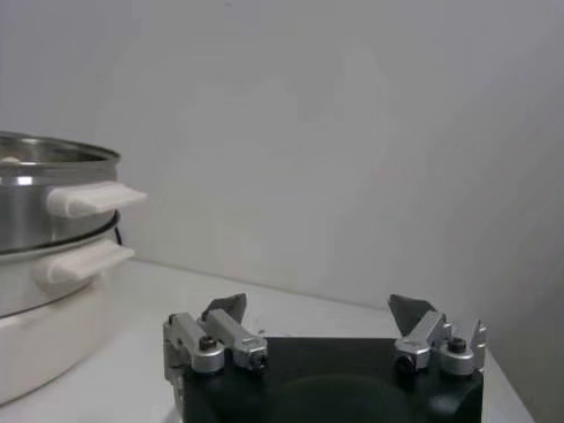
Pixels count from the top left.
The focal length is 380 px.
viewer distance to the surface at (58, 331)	37 centimetres
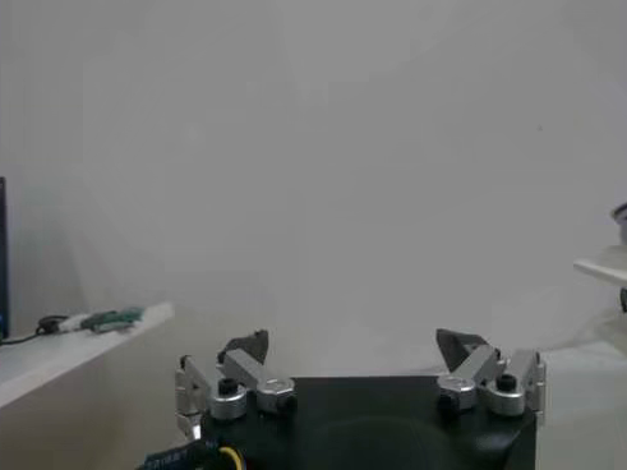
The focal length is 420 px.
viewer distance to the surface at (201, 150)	70 centimetres
